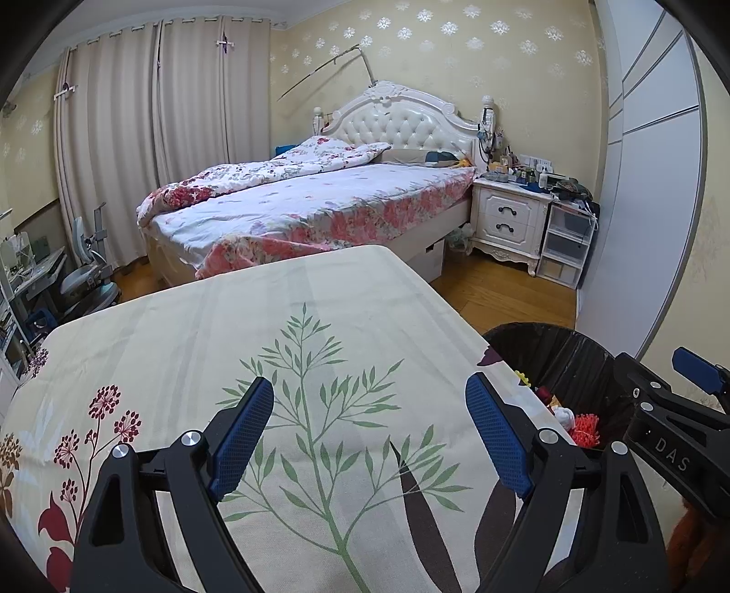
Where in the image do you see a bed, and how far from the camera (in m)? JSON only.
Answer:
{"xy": [319, 205], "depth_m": 0.824}

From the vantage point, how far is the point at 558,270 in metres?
1.547

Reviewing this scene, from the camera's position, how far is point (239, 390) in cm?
23.2

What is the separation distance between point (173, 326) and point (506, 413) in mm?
387

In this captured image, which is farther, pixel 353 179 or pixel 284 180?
pixel 284 180

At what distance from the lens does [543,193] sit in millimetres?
1400

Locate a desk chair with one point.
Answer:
[86, 274]

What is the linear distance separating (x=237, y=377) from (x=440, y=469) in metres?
0.200

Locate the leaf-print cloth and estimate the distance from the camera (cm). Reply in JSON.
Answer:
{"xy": [273, 328], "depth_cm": 30.7}

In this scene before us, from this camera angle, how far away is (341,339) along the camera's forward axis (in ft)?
0.949

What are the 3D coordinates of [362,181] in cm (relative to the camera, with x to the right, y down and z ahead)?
(-2.8, -57.1, 119.1)

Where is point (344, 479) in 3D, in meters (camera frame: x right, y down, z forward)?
(-0.017, 0.119, 0.166)

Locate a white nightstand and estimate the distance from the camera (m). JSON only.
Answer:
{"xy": [511, 224], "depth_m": 1.588}

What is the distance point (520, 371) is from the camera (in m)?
0.409

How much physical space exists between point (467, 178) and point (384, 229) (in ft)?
2.981

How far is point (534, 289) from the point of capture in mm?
1516

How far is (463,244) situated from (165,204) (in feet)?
5.464

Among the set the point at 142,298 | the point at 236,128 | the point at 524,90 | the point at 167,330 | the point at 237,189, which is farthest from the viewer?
the point at 236,128

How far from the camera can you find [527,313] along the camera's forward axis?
133.1cm

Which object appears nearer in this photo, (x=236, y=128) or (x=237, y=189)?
(x=237, y=189)

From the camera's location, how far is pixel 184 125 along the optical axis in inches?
73.08
